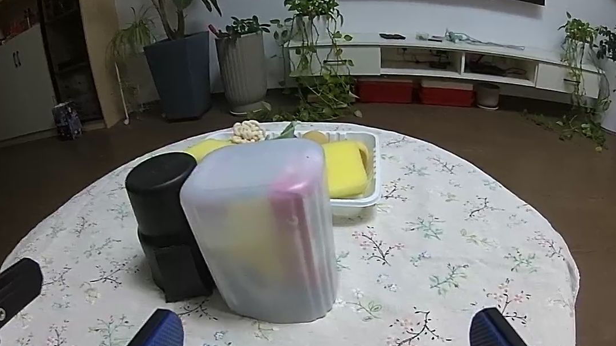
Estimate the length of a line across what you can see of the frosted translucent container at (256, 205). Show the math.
True size ~ 14.5 cm
Opposite edges: (248, 144), (270, 322)
Apparent size = sqrt((270 - 248)**2 + (322 - 144)**2) = 179 px
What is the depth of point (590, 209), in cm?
112.5
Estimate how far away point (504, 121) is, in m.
1.835
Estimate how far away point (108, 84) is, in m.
2.054
